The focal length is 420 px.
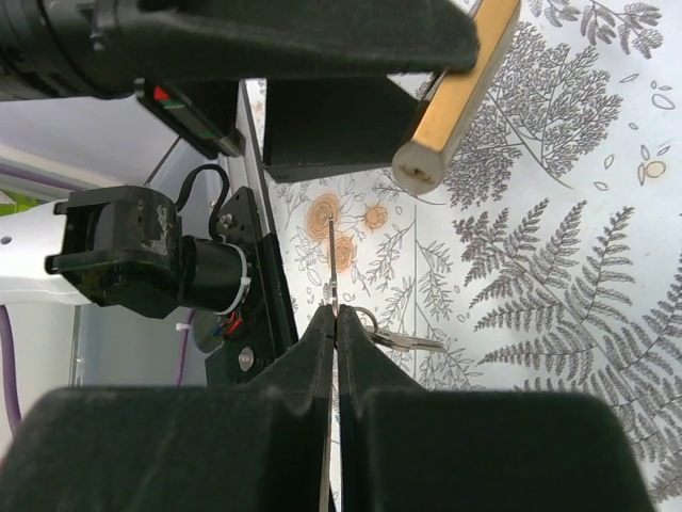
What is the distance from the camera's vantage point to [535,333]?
0.204m

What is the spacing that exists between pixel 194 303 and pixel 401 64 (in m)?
0.292

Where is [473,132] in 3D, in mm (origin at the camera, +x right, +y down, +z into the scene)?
(81, -78, 255)

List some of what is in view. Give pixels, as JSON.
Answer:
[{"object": "thin grey key", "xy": [333, 267]}]

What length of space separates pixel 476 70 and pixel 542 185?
13.4 centimetres

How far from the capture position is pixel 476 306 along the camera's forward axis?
228 mm

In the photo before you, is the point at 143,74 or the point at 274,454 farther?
the point at 143,74

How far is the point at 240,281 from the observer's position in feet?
1.196

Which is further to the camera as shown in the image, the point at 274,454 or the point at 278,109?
the point at 278,109

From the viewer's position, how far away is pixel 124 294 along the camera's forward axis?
29.3cm

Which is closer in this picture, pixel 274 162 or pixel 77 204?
pixel 274 162

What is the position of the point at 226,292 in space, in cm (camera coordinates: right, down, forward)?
(-9.8, 2.7, 35.8)

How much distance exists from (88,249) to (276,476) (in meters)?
0.294

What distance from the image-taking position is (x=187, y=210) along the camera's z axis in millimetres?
525

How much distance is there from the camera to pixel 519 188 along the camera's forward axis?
22.6 cm

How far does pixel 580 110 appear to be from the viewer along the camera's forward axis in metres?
0.212

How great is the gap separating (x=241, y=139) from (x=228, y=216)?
0.886 ft

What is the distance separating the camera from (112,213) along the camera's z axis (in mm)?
288
